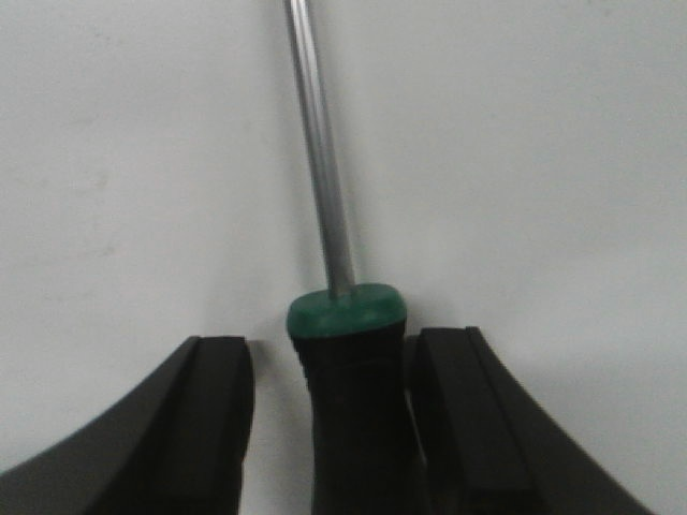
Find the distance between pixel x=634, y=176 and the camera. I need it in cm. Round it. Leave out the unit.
13
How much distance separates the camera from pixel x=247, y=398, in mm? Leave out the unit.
108
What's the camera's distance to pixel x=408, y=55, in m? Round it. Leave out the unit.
0.13
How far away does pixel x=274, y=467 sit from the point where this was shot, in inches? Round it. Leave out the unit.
6
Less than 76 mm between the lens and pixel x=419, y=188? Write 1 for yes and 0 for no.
0
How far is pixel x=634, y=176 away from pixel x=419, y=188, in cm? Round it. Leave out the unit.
5
